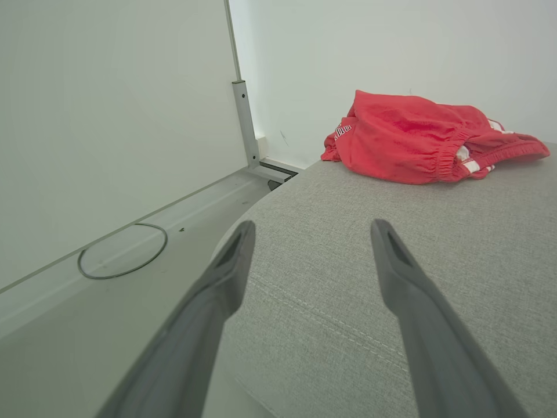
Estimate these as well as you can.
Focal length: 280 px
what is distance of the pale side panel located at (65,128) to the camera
Looks like 704 millimetres.

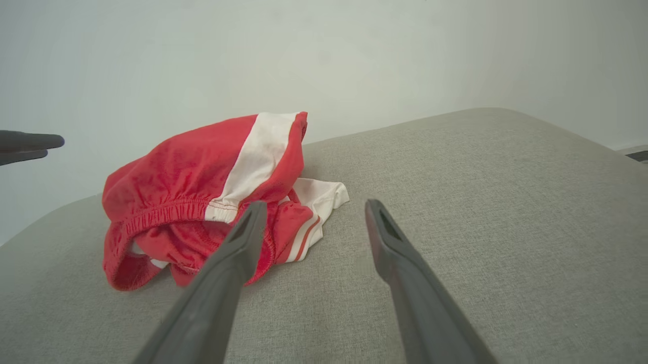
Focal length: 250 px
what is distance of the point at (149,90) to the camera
Looks like 606 millimetres.

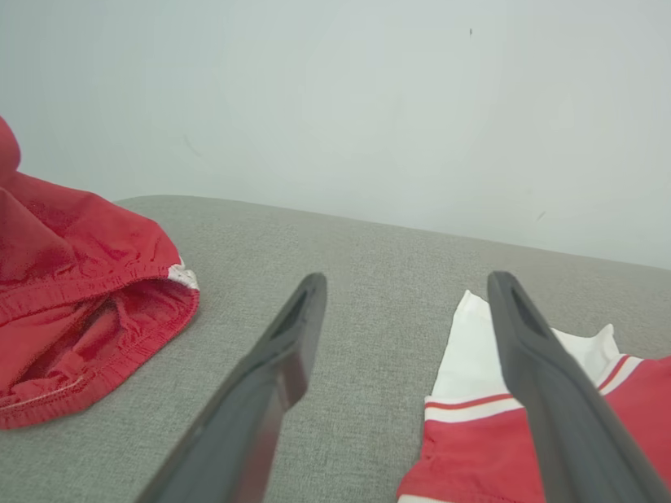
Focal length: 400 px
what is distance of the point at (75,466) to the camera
Looks like 219 millimetres.

